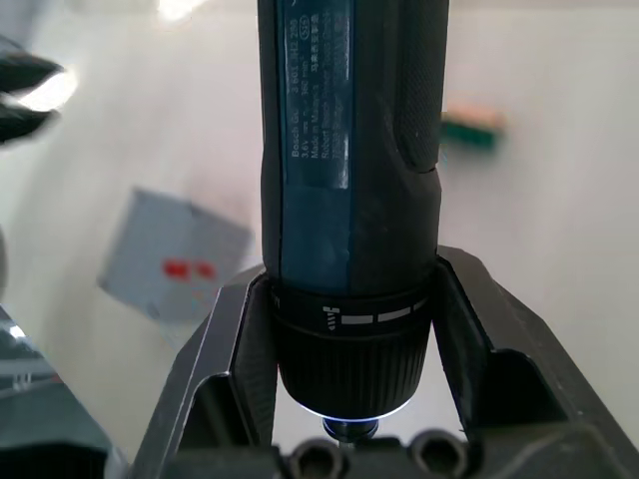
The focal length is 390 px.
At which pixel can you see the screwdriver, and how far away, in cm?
(349, 201), 6.7 cm

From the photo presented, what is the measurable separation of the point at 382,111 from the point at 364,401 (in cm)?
5.8

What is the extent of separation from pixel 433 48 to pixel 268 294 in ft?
0.187

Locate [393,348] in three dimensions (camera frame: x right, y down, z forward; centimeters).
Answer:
(1.5, 2.2, 7.7)

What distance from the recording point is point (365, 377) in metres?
0.079

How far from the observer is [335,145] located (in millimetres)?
66

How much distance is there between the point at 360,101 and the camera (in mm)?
63

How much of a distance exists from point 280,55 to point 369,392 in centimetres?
6.8

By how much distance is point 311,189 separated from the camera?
69mm

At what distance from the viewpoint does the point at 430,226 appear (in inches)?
2.94

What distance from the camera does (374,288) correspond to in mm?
72

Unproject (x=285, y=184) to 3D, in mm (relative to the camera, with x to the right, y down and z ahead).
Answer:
(-7, -10, 72)

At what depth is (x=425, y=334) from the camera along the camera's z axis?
8.5 centimetres

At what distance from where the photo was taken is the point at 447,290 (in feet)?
0.249
